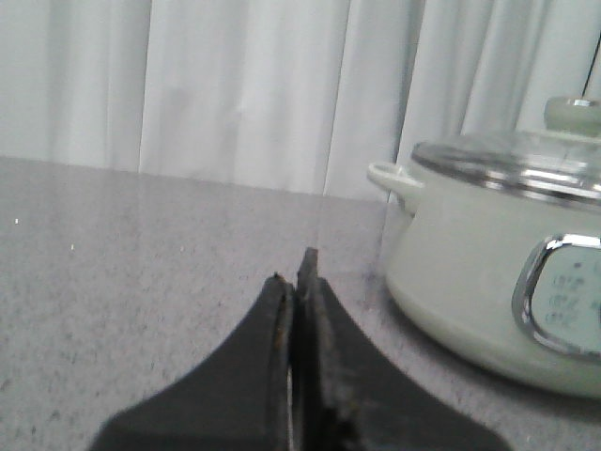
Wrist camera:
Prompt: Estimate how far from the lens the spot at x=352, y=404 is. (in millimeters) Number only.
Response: 63

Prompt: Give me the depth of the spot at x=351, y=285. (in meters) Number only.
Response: 0.451

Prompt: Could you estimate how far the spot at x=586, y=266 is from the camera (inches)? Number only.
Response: 10.8

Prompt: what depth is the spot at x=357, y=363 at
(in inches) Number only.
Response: 3.1

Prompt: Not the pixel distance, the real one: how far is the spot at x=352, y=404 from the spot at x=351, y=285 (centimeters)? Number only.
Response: 39.3

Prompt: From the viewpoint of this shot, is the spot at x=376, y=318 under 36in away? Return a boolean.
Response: True

